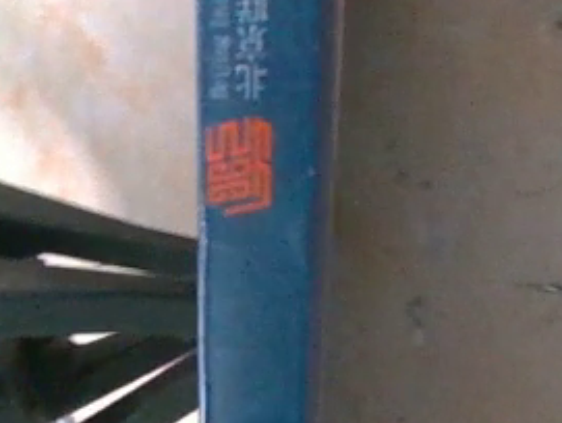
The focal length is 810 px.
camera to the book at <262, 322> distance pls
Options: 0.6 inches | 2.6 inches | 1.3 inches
2.6 inches
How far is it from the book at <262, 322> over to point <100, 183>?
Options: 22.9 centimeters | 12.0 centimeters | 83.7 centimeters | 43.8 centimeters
22.9 centimeters
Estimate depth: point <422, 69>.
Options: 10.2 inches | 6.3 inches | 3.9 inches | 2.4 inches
6.3 inches
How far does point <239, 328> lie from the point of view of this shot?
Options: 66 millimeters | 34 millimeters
66 millimeters
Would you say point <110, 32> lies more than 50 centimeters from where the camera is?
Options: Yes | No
No
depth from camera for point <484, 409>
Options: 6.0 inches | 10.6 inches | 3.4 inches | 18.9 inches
6.0 inches
